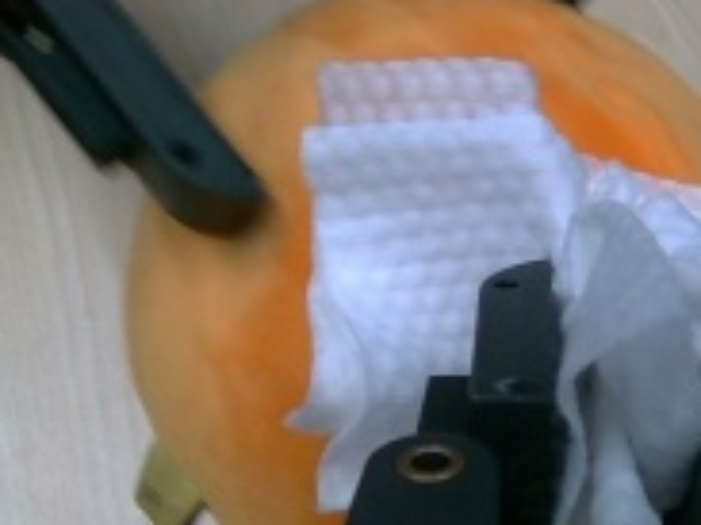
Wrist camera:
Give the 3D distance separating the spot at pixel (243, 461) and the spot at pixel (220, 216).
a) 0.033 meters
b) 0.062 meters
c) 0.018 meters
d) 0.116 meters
a)
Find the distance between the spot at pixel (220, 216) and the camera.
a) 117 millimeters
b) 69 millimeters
a)
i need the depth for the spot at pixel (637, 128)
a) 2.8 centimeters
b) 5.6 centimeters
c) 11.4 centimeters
c)
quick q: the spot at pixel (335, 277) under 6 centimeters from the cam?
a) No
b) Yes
a)
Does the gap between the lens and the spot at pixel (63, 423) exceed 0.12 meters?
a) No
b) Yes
b)
